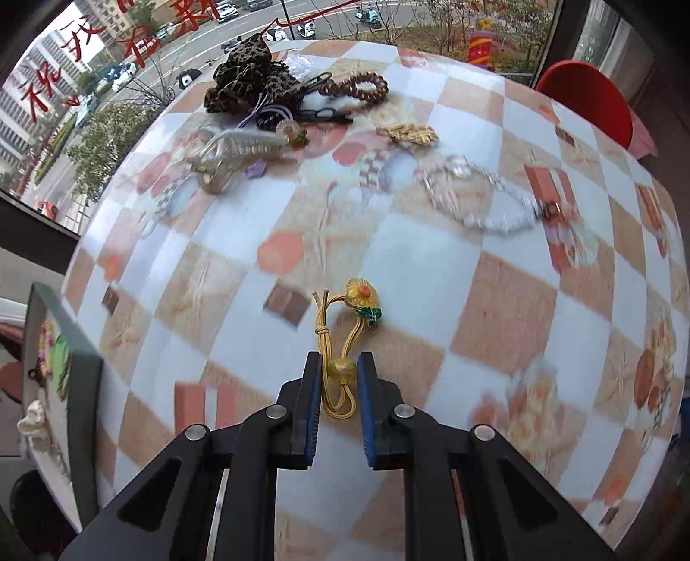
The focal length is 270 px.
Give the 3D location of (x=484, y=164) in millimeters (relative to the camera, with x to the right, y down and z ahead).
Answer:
(110, -98, 160)

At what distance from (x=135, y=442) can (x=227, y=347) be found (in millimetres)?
133

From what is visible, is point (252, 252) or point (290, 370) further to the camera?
point (252, 252)

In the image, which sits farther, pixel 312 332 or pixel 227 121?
pixel 227 121

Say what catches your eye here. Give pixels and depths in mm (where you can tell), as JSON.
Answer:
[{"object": "tray", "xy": [64, 327]}, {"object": "leopard scrunchie", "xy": [245, 82], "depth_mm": 174}, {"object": "yellow cord hair tie", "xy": [340, 345]}, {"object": "crystal bracelet", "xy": [482, 199]}, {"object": "brown coil tie", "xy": [357, 86]}, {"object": "gold leaf clip", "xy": [410, 133], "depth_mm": 171}]

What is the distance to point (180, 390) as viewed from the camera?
15.1 centimetres

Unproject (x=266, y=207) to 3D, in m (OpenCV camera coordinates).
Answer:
(-0.050, -0.060, 0.173)

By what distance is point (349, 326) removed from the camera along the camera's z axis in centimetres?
14.6

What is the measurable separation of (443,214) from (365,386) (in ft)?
0.396

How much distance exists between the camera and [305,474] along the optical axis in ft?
0.422

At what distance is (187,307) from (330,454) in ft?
0.436

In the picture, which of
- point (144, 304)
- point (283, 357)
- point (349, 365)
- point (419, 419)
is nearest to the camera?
point (419, 419)

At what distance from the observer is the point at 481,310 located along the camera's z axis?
0.451ft

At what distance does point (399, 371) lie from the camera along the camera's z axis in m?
0.137

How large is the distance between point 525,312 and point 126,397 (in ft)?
0.982

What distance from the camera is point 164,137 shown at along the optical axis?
8.58 inches

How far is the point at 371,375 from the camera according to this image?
9.7cm

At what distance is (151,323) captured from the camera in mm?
166
